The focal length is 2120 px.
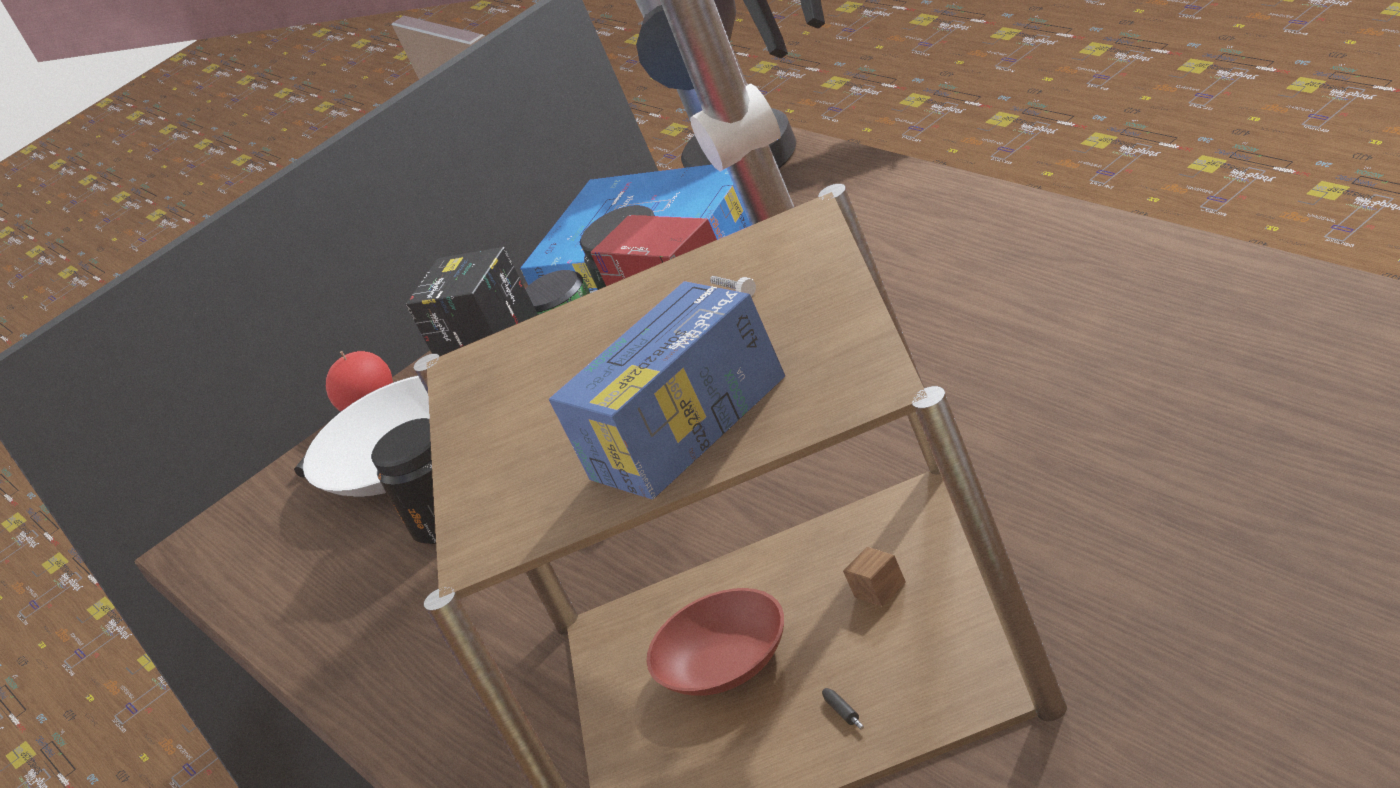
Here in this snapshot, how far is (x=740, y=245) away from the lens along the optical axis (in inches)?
62.38

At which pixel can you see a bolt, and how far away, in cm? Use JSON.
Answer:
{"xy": [739, 285], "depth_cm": 150.9}

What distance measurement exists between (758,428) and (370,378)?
87.5cm

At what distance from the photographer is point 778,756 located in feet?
4.998

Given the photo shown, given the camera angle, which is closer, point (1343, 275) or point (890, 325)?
point (890, 325)

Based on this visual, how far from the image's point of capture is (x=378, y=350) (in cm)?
259.8

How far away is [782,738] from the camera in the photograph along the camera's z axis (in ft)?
5.045

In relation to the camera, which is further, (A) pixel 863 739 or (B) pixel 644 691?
(B) pixel 644 691

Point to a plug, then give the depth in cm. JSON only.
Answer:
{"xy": [842, 707], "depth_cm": 152.5}

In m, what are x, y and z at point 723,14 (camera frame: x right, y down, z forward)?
(0.025, -0.399, 2.230)

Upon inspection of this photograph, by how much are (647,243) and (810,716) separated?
0.503m

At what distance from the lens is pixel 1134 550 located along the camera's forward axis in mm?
1570

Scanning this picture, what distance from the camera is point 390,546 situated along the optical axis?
1.971 metres

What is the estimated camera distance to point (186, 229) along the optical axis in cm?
524.9

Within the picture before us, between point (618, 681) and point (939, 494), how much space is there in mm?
297

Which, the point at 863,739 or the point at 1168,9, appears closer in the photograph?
the point at 863,739

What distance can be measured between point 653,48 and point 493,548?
0.968 m

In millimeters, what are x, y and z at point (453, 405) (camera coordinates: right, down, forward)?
(-180, 8, 1551)

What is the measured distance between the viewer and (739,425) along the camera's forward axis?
138.3 centimetres
